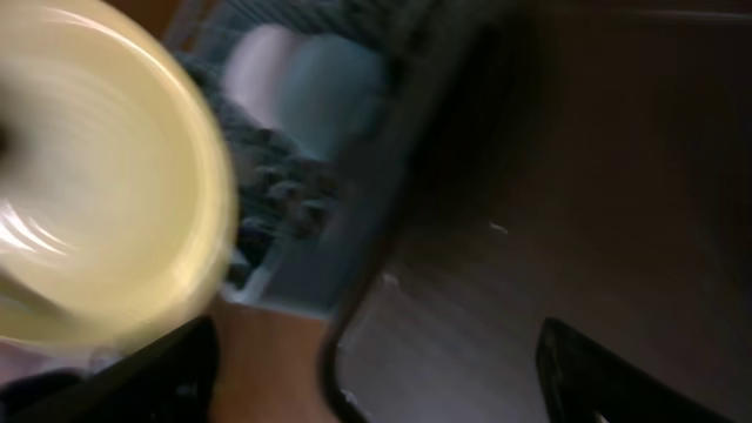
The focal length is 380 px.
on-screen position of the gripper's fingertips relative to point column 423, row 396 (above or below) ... above
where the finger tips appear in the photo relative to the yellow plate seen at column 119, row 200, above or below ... below
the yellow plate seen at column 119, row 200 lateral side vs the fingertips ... left
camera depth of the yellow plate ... 0.183 m
